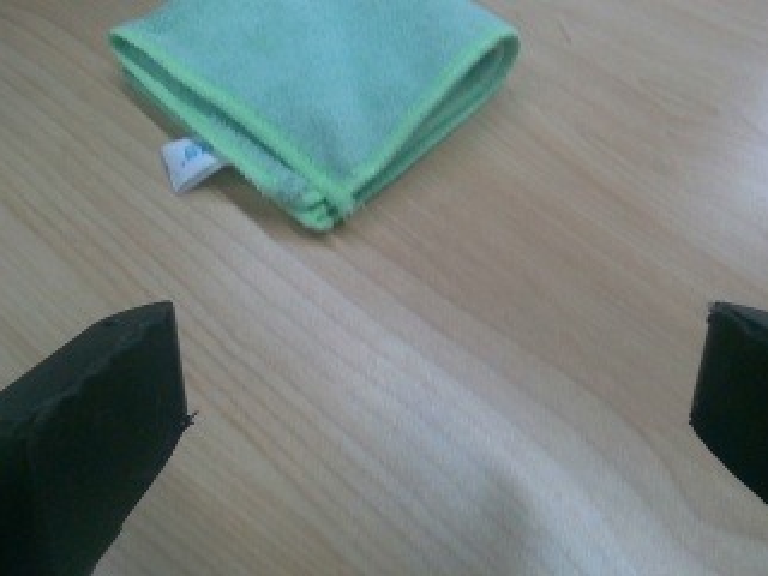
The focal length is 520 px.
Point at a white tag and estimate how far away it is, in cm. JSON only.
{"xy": [190, 159], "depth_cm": 19.2}
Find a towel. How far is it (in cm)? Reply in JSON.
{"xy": [322, 90], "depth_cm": 19.4}
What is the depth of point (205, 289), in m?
0.179
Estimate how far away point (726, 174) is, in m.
0.211
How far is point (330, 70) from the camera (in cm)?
19.9
